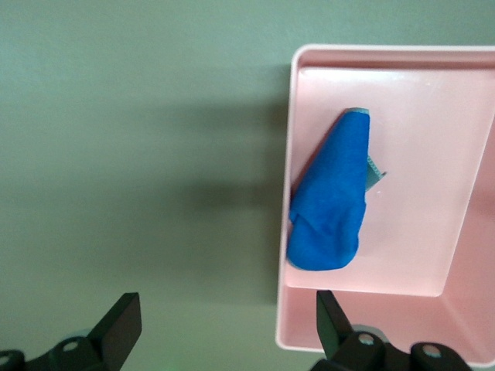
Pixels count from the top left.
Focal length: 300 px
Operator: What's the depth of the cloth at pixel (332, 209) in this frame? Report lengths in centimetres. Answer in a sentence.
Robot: The camera is separated from the cloth at pixel (332, 209) by 34.9 cm.
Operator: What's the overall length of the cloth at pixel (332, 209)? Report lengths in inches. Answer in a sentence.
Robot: The overall length of the cloth at pixel (332, 209) works out to 8.0 in.
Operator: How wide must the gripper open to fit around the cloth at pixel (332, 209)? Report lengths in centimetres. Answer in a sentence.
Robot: The real width of the cloth at pixel (332, 209) is roughly 7.5 cm.
